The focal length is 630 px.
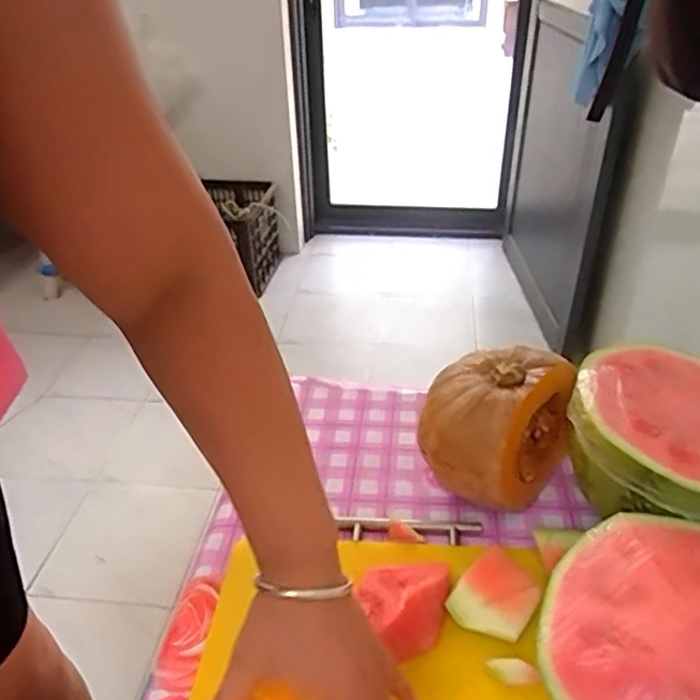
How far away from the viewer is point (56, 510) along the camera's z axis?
1.339 meters

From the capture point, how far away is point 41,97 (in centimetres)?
26.8

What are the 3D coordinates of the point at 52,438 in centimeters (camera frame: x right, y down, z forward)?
(-70.5, 20.9, 149.0)

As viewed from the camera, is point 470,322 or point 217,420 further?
point 470,322

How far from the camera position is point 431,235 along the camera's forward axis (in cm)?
244.4

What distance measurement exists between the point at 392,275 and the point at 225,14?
1.039m

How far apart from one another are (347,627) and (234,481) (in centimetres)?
12.0

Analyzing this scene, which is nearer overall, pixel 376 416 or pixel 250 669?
pixel 250 669

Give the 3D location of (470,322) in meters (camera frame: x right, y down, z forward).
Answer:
(0.381, -0.086, 1.990)

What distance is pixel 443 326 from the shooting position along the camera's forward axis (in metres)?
1.991

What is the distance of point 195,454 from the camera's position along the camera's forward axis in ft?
5.130

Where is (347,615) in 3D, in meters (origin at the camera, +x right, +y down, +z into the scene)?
(-0.002, 0.175, 0.415)

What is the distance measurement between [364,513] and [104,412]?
3.788 feet

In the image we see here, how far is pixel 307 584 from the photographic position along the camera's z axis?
0.405m

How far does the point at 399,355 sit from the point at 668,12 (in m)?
1.184

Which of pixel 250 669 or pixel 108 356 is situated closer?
pixel 250 669

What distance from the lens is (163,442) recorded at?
5.243 feet

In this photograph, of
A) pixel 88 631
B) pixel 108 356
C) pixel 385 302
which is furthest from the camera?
pixel 385 302

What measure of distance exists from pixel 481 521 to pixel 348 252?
1.920 meters

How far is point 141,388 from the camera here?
170.2 cm

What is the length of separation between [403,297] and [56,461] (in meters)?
1.179

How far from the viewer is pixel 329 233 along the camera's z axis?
8.346ft

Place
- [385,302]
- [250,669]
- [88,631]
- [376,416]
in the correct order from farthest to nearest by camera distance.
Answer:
[385,302] > [88,631] > [376,416] > [250,669]
